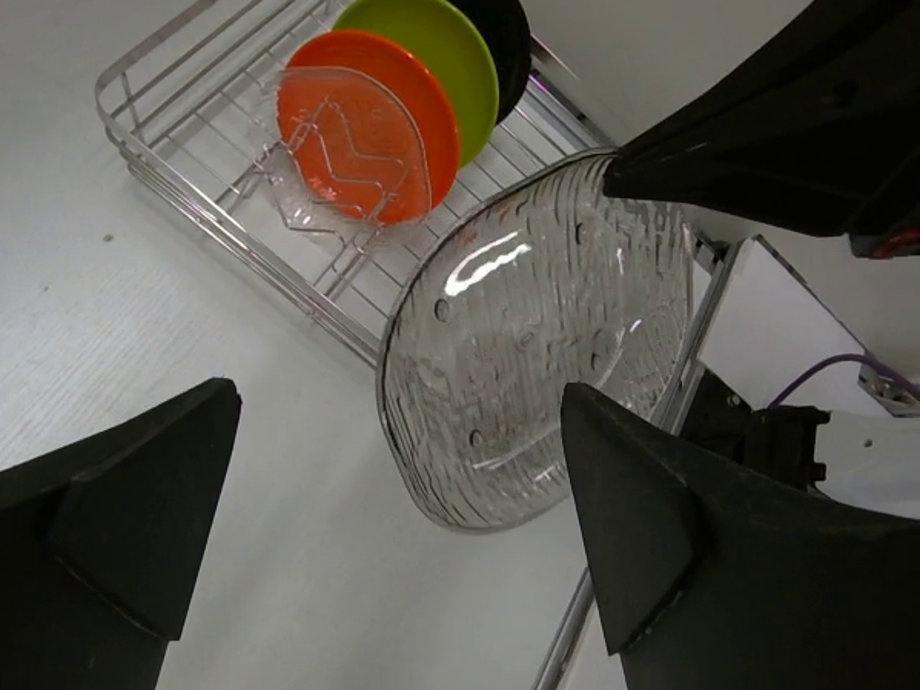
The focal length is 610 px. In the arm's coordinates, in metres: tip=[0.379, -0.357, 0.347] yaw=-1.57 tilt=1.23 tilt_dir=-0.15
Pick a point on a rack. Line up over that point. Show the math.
Rack: at (200, 122)
Where the gripper would land: (227, 477)
Error right in the picture ≈ -0.052 m
Error up in the picture ≈ 0.277 m
Picture right, in the arm's axes = (cos(yaw), sin(yaw)) = (cos(-1.57), sin(-1.57)) = (0.001, -1.000)
Picture up, in the arm's axes = (-sin(yaw), cos(yaw)) = (1.000, 0.001)
Move = error right × picture right + error up × picture up = -0.052 × (0.001, -1.000) + 0.277 × (1.000, 0.001) = (0.277, 0.052) m
Goal = tip + move = (0.379, -0.357) + (0.277, 0.052) = (0.656, -0.305) m
Distance to move = √(0.277² + 0.052²) = 0.282 m
Lined up before moving (within 0.02 m)? 0.282 ≥ 0.02, so no
